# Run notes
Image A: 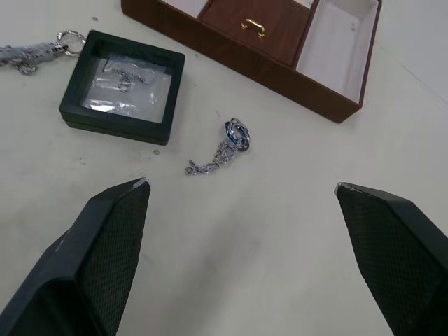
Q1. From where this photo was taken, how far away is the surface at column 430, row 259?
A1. 60 mm

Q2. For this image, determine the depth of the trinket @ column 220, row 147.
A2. 199 mm

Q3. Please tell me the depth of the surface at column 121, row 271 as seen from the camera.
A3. 73 mm

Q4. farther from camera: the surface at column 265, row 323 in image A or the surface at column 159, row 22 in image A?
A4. the surface at column 159, row 22 in image A

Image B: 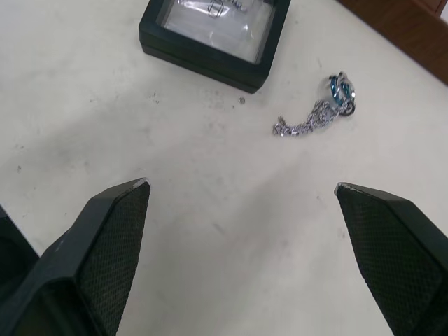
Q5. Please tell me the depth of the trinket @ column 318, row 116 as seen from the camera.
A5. 157 mm

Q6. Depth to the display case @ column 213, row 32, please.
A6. 152 mm

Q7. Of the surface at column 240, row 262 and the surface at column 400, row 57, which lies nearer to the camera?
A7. the surface at column 240, row 262

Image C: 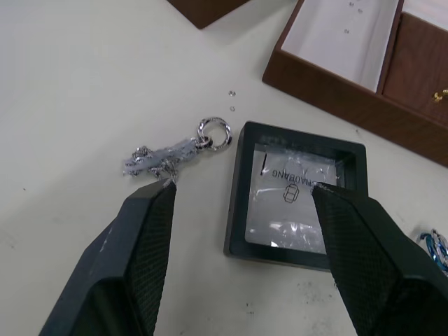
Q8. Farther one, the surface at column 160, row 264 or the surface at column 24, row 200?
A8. the surface at column 24, row 200

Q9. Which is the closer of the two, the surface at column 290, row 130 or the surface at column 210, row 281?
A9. the surface at column 210, row 281

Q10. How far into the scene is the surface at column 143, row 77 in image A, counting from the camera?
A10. 197 mm

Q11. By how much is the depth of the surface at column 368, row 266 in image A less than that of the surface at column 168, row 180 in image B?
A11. 54 mm

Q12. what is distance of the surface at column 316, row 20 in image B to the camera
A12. 169 mm

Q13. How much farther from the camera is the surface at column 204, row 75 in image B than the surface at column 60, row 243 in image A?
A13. 87 mm

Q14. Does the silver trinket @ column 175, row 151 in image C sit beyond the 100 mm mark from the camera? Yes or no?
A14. yes

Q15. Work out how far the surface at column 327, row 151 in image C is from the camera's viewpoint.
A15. 150 mm

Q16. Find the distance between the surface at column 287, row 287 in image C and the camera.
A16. 134 mm

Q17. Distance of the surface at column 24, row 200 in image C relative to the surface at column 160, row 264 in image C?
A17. 94 mm

